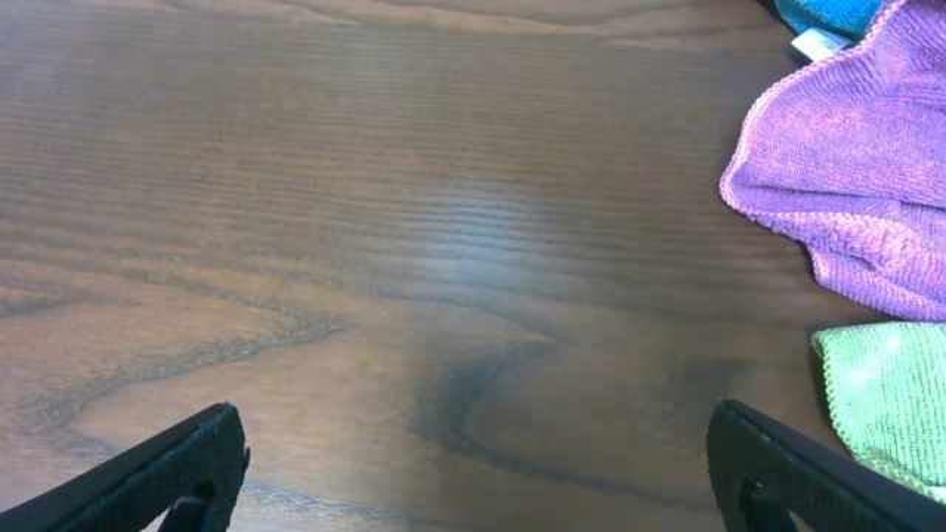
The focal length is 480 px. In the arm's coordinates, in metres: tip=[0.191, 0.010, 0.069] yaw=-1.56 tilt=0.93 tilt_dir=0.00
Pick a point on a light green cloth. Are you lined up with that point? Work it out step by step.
Light green cloth: at (884, 359)
Going straight down, the gripper lands at: (463, 478)
Error right in the picture ≈ 0.154 m
Error up in the picture ≈ 0.039 m
Picture right, in the arm's axes = (cos(yaw), sin(yaw)) = (cos(-1.56), sin(-1.56)) = (0.011, -1.000)
Picture up, in the arm's axes = (-sin(yaw), cos(yaw)) = (1.000, 0.011)
Move = error right · picture right + error up · picture up = 0.154 · (0.011, -1.000) + 0.039 · (1.000, 0.011) = (0.041, -0.154) m
Target = tip + move = (0.191, 0.010) + (0.041, -0.154) = (0.232, -0.144) m
Distance to move = √(0.041² + (-0.154)²) = 0.159 m
Lined up (within 0.02 m)? 0.159 ≥ 0.02, so no
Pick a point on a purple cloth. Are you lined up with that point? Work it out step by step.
Purple cloth: at (835, 172)
Going straight down, the gripper lands at: (463, 478)
Error right in the picture ≈ 0.153 m
Error up in the picture ≈ 0.115 m
Picture right, in the arm's axes = (cos(yaw), sin(yaw)) = (cos(-1.56), sin(-1.56)) = (0.011, -1.000)
Picture up, in the arm's axes = (-sin(yaw), cos(yaw)) = (1.000, 0.011)
Move = error right · picture right + error up · picture up = 0.153 · (0.011, -1.000) + 0.115 · (1.000, 0.011) = (0.117, -0.152) m
Target = tip + move = (0.191, 0.010) + (0.117, -0.152) = (0.308, -0.142) m
Distance to move = √(0.117² + (-0.152)²) = 0.192 m
Lined up (within 0.02 m)? 0.192 ≥ 0.02, so no
